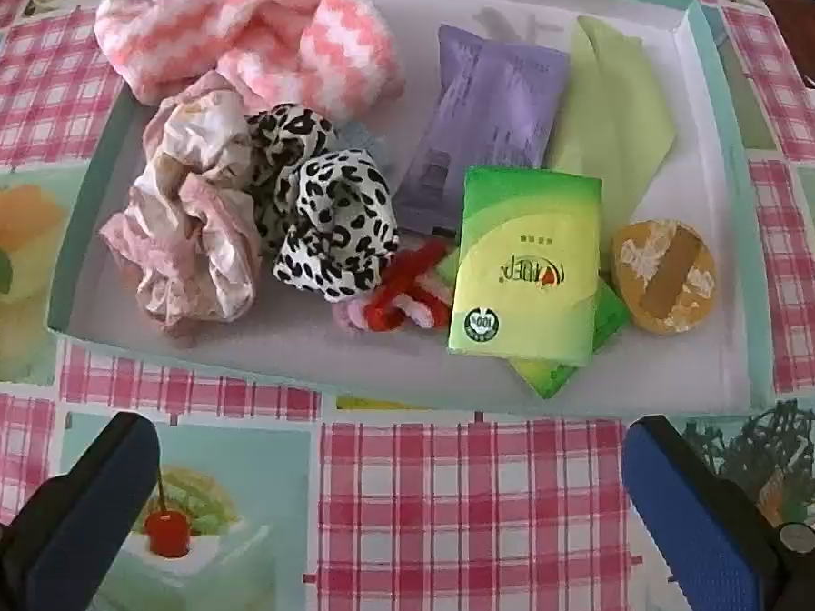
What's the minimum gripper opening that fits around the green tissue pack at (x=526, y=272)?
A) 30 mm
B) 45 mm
B

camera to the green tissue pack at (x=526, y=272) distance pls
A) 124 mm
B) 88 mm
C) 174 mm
C

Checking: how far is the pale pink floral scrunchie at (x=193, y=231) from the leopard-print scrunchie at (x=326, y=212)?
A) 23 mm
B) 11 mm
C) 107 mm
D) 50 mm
D

